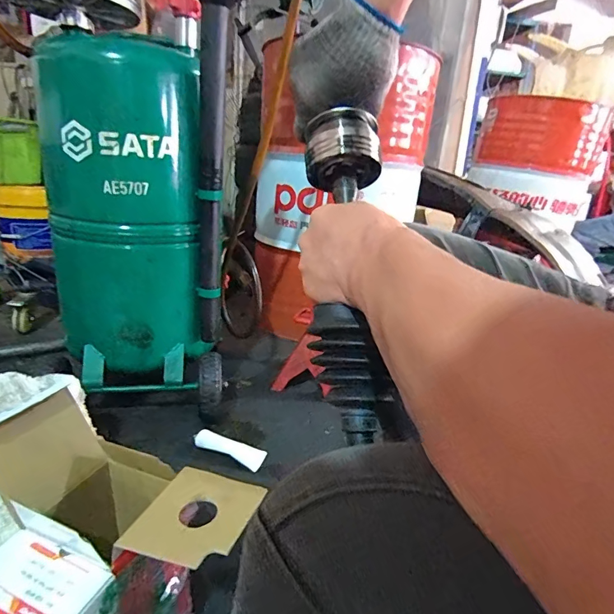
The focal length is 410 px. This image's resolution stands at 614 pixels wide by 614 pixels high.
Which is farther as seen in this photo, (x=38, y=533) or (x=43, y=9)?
(x=43, y=9)

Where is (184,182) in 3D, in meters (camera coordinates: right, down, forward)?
(-0.246, -0.249, 0.825)

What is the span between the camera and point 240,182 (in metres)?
1.99

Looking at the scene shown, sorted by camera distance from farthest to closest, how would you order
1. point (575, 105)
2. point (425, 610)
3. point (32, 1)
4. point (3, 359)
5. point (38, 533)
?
point (575, 105)
point (3, 359)
point (32, 1)
point (38, 533)
point (425, 610)

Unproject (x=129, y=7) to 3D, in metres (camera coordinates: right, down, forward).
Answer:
(-0.357, -0.603, 0.830)

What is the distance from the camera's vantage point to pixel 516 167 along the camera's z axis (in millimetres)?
1991

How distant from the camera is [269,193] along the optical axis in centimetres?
143.5

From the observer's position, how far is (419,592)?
12.3cm

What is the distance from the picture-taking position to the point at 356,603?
0.402 ft

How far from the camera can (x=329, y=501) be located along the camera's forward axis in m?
0.14

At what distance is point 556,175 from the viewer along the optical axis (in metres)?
1.99

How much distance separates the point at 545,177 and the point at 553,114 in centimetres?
28.3

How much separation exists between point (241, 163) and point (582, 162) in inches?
64.40

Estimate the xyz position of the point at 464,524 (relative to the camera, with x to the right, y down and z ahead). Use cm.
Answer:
(5.2, 7.2, 13.7)

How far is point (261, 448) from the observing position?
2.801 feet

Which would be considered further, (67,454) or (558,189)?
(558,189)

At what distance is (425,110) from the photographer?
4.301 ft

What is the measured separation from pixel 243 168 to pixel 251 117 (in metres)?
0.23

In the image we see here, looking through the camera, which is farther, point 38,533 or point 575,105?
point 575,105

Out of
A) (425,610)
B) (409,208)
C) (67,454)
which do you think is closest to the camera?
(425,610)

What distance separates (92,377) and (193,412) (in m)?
0.23

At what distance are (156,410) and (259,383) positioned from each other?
27.5 cm

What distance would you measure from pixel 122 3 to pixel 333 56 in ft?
2.33
